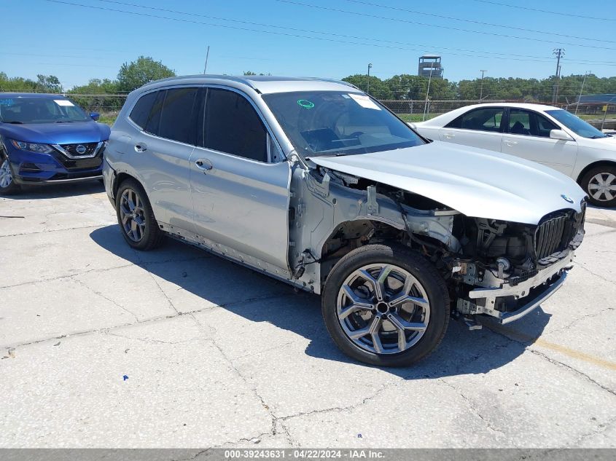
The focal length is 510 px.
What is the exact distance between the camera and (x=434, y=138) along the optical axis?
981 centimetres

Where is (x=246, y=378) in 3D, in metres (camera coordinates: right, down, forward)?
(-0.41, 0.99, 3.43)

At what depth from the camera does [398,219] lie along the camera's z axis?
333 centimetres

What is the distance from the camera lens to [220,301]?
184 inches

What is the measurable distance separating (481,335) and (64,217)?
6.36 metres

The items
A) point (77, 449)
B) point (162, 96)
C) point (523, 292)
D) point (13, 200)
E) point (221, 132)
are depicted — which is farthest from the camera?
point (13, 200)

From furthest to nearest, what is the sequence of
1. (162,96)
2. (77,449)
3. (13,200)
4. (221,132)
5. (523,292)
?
(13,200) → (162,96) → (221,132) → (523,292) → (77,449)

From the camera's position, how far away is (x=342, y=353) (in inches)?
148

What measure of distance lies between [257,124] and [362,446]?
2628 millimetres

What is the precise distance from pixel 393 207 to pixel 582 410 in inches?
65.7

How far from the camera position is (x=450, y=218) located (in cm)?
320

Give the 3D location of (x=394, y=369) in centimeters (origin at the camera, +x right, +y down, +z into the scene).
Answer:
(59, 95, 352)

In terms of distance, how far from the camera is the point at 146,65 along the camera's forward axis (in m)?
64.6

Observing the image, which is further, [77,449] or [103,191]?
[103,191]

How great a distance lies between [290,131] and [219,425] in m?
2.27

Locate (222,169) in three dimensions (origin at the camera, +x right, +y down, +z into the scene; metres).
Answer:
(-0.73, -0.53, 4.40)

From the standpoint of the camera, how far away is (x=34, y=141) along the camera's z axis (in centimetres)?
884

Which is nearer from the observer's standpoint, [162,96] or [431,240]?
[431,240]

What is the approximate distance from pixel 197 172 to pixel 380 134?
169cm

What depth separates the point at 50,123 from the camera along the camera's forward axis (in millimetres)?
9703

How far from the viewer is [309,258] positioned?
3863 millimetres

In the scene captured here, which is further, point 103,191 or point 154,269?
point 103,191

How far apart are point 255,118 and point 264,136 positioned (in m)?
0.24
